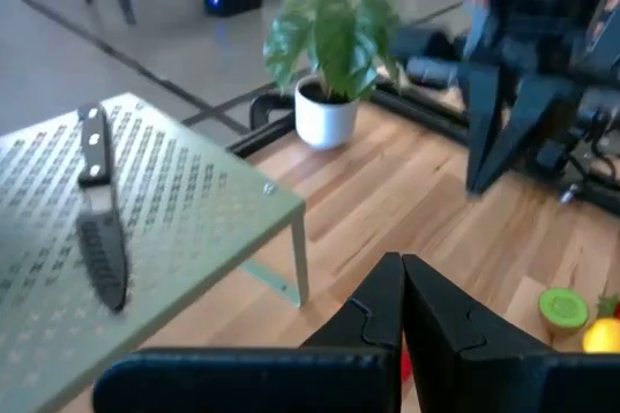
How wide should I open the fingers to get around the toy fruit at 562,306, in millimetres?
49 mm
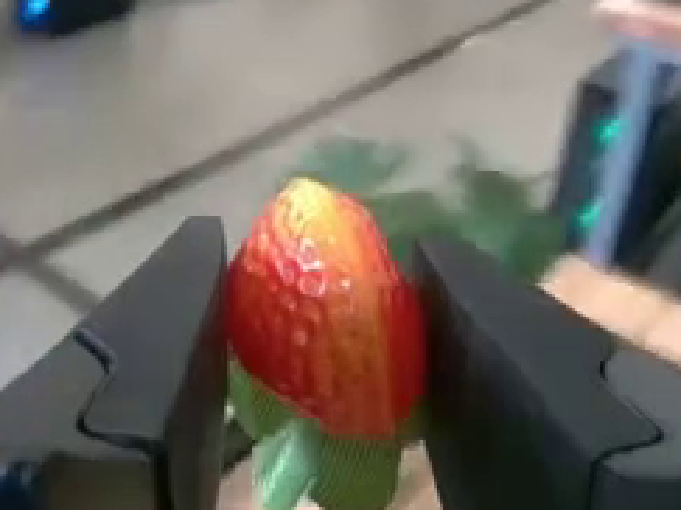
How wide should I open the fingers to get around the strawberry at 320,298, in millimetres?
23 mm
